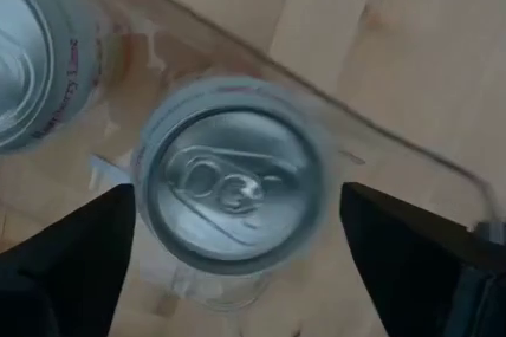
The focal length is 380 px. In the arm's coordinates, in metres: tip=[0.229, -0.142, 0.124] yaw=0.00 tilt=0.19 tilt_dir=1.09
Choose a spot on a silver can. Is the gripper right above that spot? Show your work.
Silver can: pixel (231, 176)
Where the gripper would land: (230, 194)
Gap right in the image ~ 0.000 m
Gap up in the image ~ 0.006 m
Image right, in the arm's axes = (cos(yaw), sin(yaw)) = (cos(0.00), sin(0.00)) = (1.000, 0.000)
Image up, in the arm's axes = (-sin(yaw), cos(yaw)) = (0.000, 1.000)
Move = gap right * image right + gap up * image up = 0.000 * (1.000, 0.000) + 0.006 * (0.000, 1.000) = (0.000, 0.006) m
New position = tip + move = (0.229, -0.142) + (0.000, 0.006) = (0.229, -0.136) m
Distance to move = sqrt(0.000**2 + 0.006**2) = 0.006 m
Lined up (within 0.02 m)? 0.006 < 0.02, so yes
